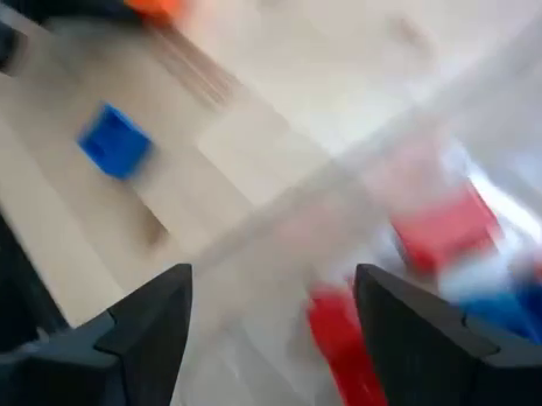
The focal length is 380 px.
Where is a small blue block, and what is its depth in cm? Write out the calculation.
Position in the image: (114, 144)
Edge pixels: (91, 126), (139, 162)
Size in pixels = √((139 − 91)² + (162 − 126)²) = 60 px
Real size ≈ 3.7 cm
Depth = focal length × real size ÷ size in pixels = 380 × 3.7 ÷ 60 = 23.4 cm
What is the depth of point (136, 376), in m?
0.064
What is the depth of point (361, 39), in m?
0.201
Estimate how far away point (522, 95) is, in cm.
16.7
